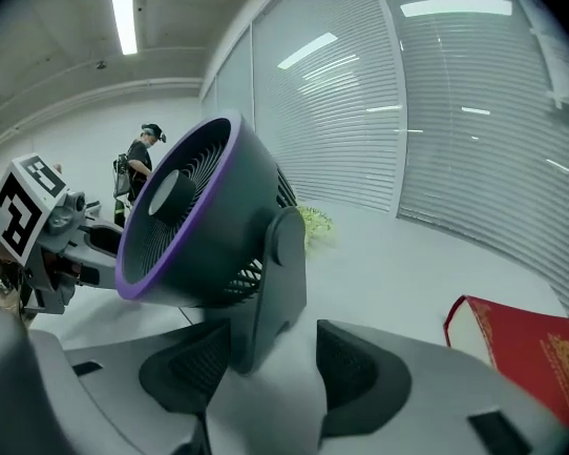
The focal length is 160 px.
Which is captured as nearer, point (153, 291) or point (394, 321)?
point (153, 291)

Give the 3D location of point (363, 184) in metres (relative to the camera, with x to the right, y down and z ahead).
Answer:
(0.334, -0.184, 0.639)

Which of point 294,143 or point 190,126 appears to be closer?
point 294,143

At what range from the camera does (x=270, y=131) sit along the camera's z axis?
1.065 metres

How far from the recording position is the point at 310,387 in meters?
0.088

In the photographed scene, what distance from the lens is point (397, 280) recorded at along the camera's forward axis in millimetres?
216

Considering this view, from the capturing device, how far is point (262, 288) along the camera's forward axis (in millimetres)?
99

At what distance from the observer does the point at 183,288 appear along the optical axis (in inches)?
2.42

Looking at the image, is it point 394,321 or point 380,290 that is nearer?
point 394,321

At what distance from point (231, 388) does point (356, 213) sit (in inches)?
24.09

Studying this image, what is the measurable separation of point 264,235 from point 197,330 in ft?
0.212

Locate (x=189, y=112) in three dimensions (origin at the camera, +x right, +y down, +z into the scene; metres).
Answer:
(-1.773, -2.286, 2.452)

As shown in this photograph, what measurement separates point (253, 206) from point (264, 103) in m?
1.345

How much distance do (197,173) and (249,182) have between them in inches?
3.20

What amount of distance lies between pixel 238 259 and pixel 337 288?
17.2cm

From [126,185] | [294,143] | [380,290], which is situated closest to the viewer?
[380,290]

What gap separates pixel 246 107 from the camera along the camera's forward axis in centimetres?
124.4

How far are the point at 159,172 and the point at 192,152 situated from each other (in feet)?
0.150

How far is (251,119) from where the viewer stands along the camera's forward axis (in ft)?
3.978

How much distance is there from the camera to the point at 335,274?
0.233 meters

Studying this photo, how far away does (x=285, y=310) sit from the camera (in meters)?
0.111

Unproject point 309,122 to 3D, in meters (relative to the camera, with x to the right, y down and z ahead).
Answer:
(0.140, -0.565, 0.787)

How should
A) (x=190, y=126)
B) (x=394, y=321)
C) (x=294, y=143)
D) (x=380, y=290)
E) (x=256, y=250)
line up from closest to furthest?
1. (x=256, y=250)
2. (x=394, y=321)
3. (x=380, y=290)
4. (x=294, y=143)
5. (x=190, y=126)
